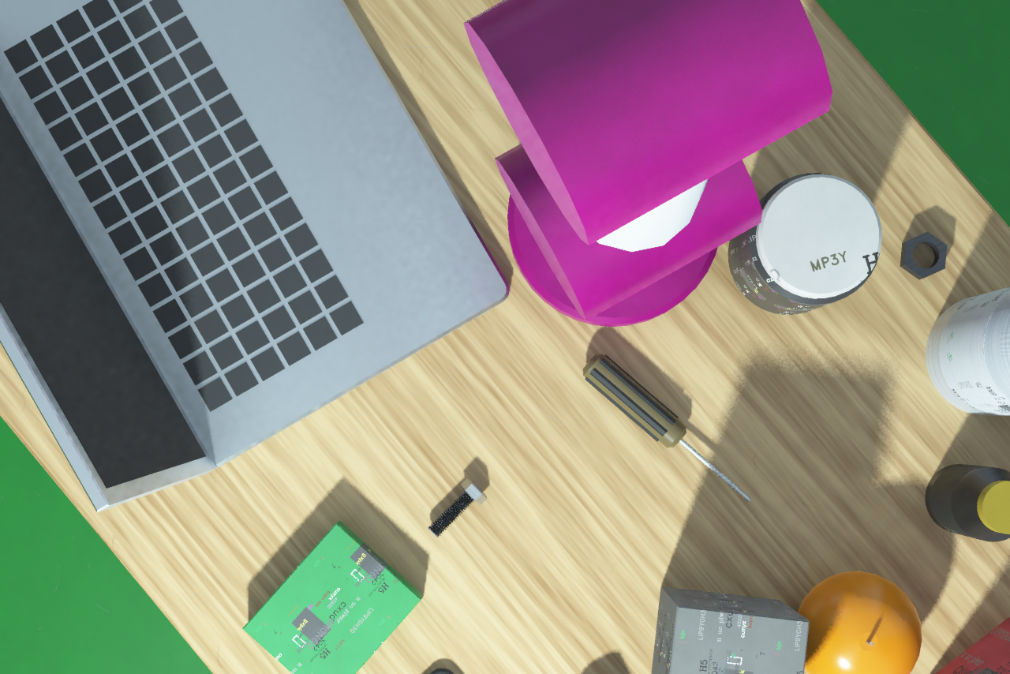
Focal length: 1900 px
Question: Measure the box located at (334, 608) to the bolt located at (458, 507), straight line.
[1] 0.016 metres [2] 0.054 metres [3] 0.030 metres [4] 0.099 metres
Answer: [4]

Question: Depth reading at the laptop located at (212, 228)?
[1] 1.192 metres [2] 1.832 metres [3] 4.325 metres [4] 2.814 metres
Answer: [1]

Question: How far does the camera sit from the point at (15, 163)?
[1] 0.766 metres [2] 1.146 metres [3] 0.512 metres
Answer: [2]

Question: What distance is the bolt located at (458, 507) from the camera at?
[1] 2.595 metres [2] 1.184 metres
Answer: [2]

